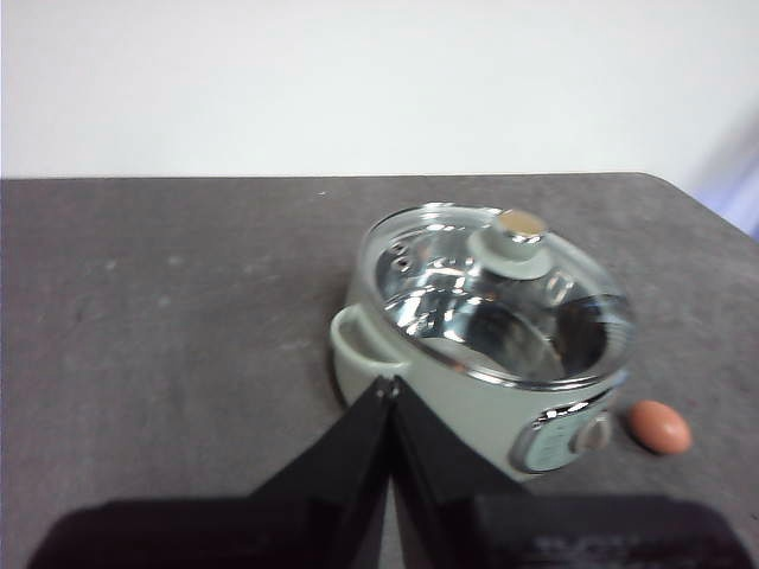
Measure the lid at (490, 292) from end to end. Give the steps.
Physical size ≈ 23.1 cm
Endpoints: (359, 257), (633, 331)
Size in the image = √((633 - 359)² + (331 - 257)²) = 284 px
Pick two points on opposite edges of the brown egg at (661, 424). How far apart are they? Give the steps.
Physical size ≈ 4.4 cm
Endpoints: (642, 444), (675, 411)
Size in the image = √((675 - 642)² + (444 - 411)²) = 47 px
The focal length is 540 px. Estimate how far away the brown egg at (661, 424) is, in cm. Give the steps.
Depth = focal length × physical size / size in the image = 540 × 4.4 / 47 = 50.6 cm
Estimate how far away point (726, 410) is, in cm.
58.9
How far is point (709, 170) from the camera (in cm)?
120.4
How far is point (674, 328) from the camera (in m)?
0.690
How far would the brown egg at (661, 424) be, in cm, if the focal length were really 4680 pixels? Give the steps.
Depth = focal length × physical size / size in the image = 4680 × 4.4 / 47 = 438.1 cm
